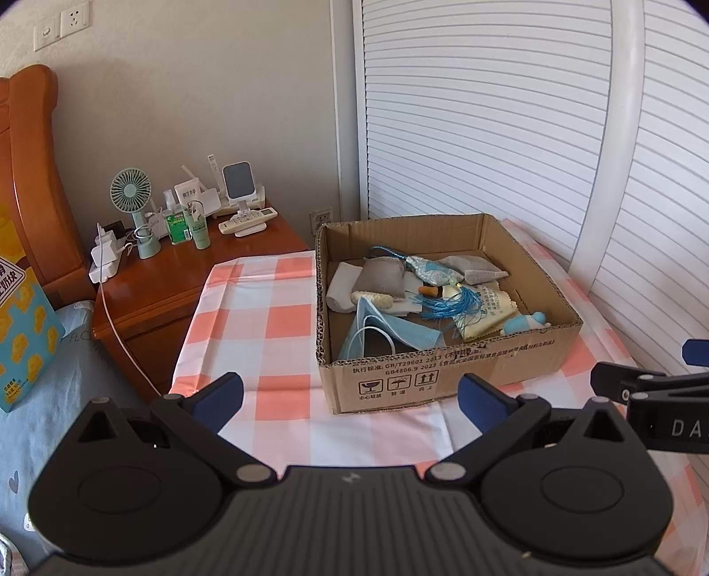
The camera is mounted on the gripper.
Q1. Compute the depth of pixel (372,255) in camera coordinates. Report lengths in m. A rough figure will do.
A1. Close to 0.48 m.

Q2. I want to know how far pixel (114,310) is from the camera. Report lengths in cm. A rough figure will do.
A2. It's about 52 cm away.

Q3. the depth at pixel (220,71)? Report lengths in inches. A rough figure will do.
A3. 27 in, roughly.

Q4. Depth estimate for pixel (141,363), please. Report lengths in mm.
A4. Close to 581 mm.

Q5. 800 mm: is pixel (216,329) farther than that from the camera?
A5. Nope.

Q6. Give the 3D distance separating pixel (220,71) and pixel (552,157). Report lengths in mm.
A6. Somewhere around 818 mm.

